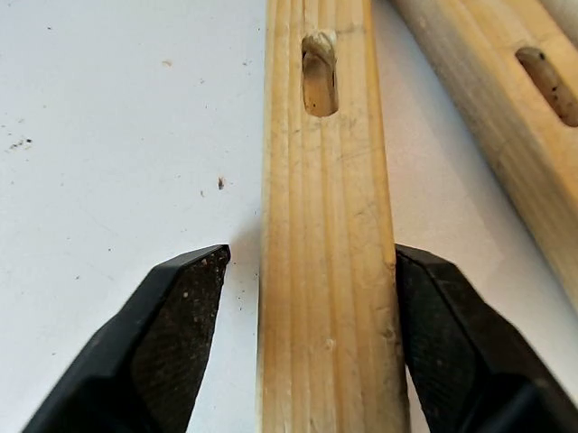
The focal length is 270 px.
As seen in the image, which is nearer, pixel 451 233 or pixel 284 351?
pixel 284 351

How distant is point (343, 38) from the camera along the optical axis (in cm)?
10.1

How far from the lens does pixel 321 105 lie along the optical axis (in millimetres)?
104

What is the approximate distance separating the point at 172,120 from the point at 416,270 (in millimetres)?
118

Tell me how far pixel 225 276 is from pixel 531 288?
11.9cm

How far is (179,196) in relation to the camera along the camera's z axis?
11.4 centimetres

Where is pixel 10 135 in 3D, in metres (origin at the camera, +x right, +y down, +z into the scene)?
(-0.128, -0.044, 0.120)

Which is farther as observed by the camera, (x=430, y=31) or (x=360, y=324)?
(x=430, y=31)

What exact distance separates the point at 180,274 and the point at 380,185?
64 millimetres

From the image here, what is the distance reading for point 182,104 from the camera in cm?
12.5

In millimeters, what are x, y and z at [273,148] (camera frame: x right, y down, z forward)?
(-8, -29, 92)

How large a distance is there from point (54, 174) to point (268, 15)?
0.365 ft

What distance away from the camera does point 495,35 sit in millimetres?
105

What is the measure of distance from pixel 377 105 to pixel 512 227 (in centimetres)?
7.5

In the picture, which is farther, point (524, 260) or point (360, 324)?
point (524, 260)

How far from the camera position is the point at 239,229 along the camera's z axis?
0.111m

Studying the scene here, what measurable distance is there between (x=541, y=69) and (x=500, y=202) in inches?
2.08

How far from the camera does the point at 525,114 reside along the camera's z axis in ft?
0.312

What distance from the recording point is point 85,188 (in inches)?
4.52

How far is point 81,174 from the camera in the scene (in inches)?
4.58

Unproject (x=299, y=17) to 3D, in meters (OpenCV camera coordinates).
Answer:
(0.001, -0.083, 0.105)
